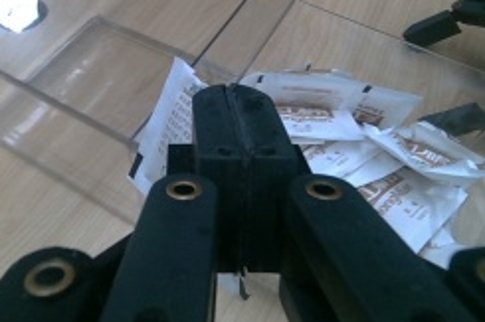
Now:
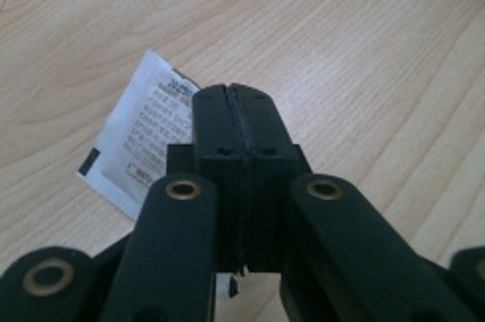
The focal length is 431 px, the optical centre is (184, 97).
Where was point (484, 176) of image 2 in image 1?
out of view
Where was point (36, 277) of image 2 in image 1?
on the gripper
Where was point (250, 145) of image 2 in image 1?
on the gripper
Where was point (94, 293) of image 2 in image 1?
on the gripper
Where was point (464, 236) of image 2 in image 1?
out of view
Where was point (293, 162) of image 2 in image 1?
on the gripper
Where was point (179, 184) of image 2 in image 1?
on the gripper
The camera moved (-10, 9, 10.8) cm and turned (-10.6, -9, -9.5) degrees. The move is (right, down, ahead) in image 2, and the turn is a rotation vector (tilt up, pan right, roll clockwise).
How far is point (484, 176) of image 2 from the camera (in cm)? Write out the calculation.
Match in image 1: out of view, so can't triangulate
Estimated depth: about 14.1 cm
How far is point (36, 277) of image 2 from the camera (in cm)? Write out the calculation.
Match in image 1: it moves with the camera, so can't triangulate
Estimated depth: about 5.8 cm
